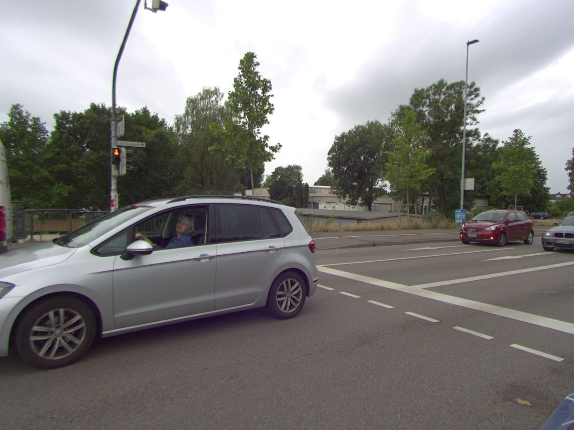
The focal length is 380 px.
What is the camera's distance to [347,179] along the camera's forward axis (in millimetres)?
52761

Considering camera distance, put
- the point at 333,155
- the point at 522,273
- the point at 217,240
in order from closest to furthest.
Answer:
the point at 217,240 < the point at 522,273 < the point at 333,155

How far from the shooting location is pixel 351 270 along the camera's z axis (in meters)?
9.02

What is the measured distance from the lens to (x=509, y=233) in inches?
629

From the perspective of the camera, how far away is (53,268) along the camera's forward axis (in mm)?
3408

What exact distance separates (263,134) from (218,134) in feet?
7.45

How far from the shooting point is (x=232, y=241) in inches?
177

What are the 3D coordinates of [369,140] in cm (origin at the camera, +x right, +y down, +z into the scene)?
(1069, -940, 4921)

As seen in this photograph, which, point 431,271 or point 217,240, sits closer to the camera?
point 217,240

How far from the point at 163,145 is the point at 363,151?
85.1 ft

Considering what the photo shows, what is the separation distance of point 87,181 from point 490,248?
33.1 metres

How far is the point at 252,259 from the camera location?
4.58 m

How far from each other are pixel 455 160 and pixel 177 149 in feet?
107

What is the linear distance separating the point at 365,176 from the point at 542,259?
43.1 meters

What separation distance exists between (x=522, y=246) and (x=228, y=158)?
12782 millimetres

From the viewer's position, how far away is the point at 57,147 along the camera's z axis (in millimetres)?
36518

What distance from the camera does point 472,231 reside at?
52.8 ft

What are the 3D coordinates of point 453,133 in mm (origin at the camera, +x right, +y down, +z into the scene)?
(20085, -9559, 45954)

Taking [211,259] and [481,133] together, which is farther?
[481,133]

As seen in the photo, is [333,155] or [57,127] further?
[333,155]

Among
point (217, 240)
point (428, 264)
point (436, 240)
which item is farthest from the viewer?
point (436, 240)

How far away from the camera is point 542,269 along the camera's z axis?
9478 mm

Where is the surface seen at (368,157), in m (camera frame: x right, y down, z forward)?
(11.24, -7.72, 52.21)
